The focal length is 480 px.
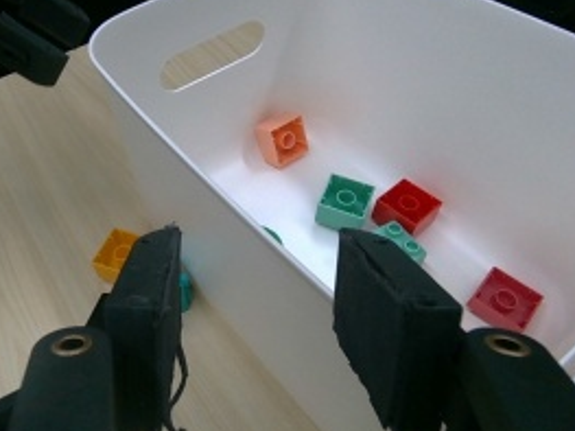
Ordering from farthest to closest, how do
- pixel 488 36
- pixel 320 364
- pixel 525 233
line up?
pixel 525 233
pixel 488 36
pixel 320 364

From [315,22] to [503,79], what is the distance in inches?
5.12

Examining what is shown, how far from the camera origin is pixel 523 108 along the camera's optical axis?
275 mm

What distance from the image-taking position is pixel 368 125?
1.196 ft

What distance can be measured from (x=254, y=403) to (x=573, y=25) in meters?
1.873

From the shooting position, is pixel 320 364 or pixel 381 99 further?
pixel 381 99

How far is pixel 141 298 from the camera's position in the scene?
70 millimetres

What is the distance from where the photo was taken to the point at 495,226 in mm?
325

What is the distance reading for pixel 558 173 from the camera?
276mm

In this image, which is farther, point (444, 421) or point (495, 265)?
point (495, 265)

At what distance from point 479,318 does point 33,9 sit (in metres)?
0.331

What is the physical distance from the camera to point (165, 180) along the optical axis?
0.227m

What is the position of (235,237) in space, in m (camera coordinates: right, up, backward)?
(-0.021, -0.009, -0.187)

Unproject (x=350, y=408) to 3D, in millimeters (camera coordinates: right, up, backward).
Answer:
(25, -79, -197)

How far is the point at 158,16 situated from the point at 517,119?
20.7cm

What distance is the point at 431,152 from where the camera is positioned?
1.102 feet

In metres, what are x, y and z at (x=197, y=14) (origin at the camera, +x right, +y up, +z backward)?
(-0.055, 0.121, -0.285)

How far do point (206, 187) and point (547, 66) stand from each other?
0.609 feet

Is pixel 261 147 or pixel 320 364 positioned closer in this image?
pixel 320 364

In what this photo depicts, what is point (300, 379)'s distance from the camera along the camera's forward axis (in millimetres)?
228

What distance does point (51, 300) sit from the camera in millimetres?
302

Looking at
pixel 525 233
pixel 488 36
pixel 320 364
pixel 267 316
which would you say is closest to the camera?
pixel 320 364

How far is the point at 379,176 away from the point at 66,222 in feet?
0.790
